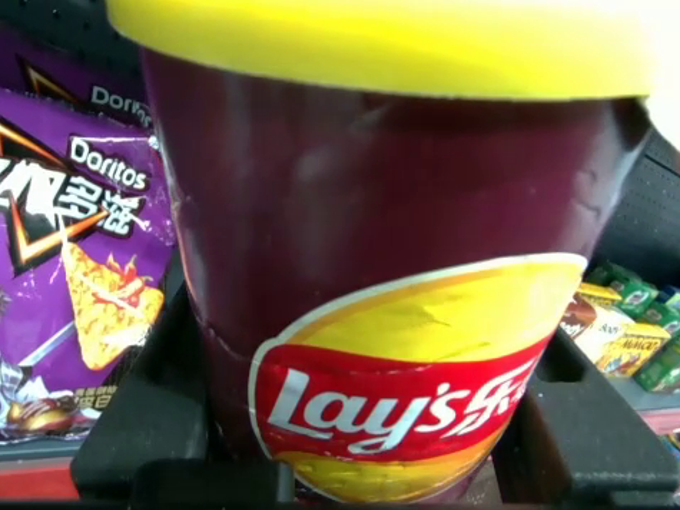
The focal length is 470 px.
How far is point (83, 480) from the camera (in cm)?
6.8
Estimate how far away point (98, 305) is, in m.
0.291
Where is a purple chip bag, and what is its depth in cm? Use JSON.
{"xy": [13, 300], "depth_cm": 26.5}
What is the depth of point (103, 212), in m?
0.304
